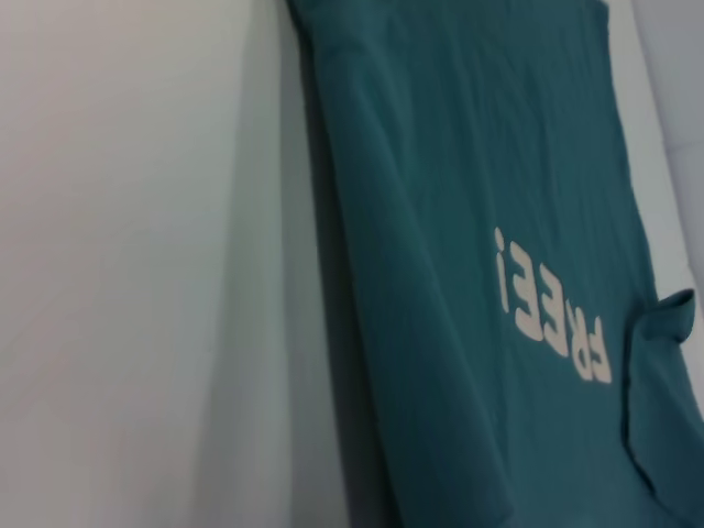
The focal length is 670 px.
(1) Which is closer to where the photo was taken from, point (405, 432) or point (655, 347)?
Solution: point (405, 432)
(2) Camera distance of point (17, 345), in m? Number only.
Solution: 0.139
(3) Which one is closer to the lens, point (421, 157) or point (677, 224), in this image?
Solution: point (421, 157)
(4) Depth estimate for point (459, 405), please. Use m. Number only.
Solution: 0.216
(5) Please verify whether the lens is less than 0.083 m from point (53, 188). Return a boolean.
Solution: false
